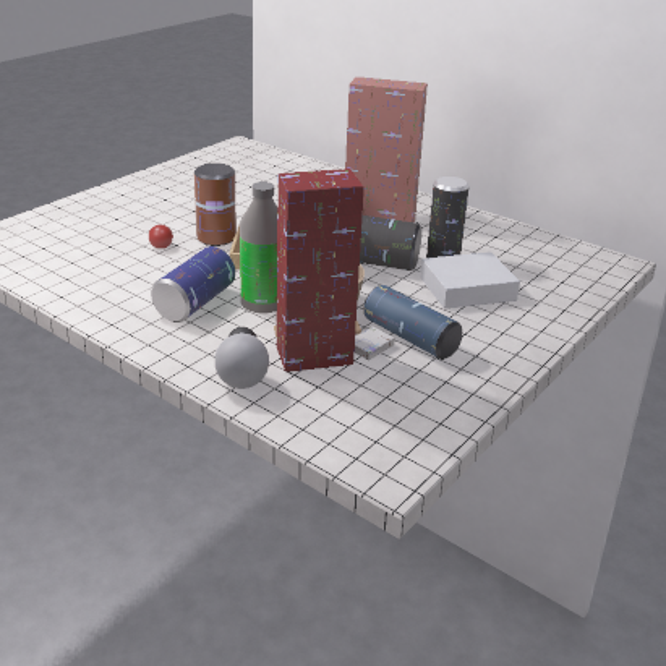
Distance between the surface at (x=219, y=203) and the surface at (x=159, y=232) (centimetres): 10.6 cm
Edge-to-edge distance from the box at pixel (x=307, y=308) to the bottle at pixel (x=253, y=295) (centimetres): 8.9 cm
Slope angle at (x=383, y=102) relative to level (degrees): 90°
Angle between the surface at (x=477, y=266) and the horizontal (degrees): 0°
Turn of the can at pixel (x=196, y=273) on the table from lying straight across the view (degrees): 63°
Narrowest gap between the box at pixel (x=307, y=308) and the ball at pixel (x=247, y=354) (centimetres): 2.5 cm
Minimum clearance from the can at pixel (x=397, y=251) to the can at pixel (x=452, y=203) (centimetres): 1.0 cm
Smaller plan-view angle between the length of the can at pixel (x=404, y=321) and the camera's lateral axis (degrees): 46°
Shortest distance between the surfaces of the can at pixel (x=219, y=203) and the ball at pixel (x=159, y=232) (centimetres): 4.1 cm
